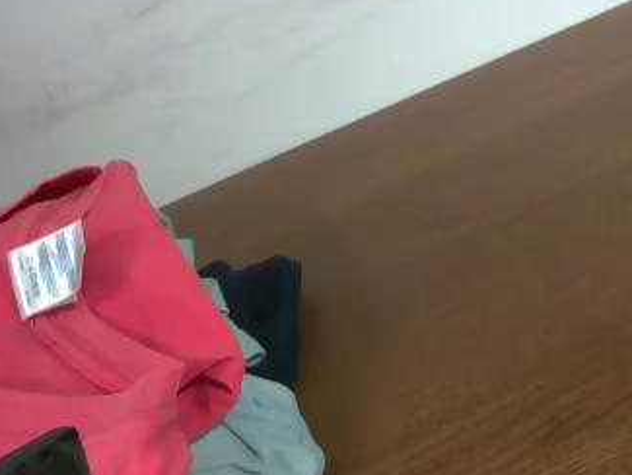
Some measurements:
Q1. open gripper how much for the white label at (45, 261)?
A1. Approx. 1.3 inches

